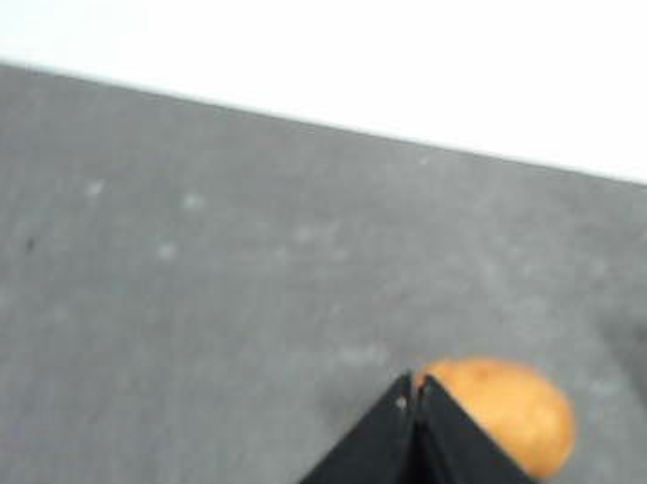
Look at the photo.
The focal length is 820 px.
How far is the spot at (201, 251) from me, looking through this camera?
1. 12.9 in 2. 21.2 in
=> 2
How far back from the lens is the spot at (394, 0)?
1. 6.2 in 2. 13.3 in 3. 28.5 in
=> 3
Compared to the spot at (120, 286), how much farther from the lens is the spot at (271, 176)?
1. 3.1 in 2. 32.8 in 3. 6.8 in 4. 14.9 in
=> 3
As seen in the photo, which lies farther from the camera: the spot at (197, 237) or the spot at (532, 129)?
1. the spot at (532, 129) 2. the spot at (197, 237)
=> 1
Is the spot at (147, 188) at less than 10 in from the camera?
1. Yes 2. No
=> 2
